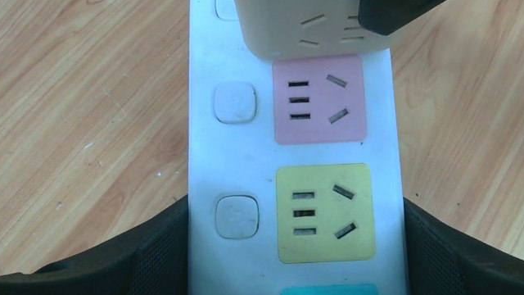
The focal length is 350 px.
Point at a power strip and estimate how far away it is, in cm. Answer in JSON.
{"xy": [299, 266], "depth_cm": 12.0}
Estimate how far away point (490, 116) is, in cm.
18.5
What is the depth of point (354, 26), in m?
0.10
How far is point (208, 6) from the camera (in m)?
0.14
